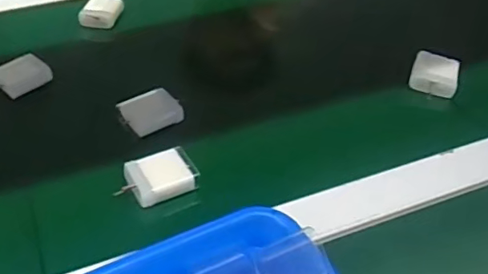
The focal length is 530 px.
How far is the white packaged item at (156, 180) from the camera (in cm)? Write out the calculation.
Endpoints: (113, 195), (197, 168)
Real size ≈ 7.3 cm
Apparent size = √((197 − 113)² + (195 − 168)²) = 88 px
Depth = focal length × real size / apparent size = 530 × 7.3 / 88 = 44.0 cm
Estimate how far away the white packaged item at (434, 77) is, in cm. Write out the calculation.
Endpoints: (411, 69), (458, 82)
Real size ≈ 5.0 cm
Apparent size = √((458 − 411)² + (82 − 69)²) = 49 px
Depth = focal length × real size / apparent size = 530 × 5.0 / 49 = 54.1 cm
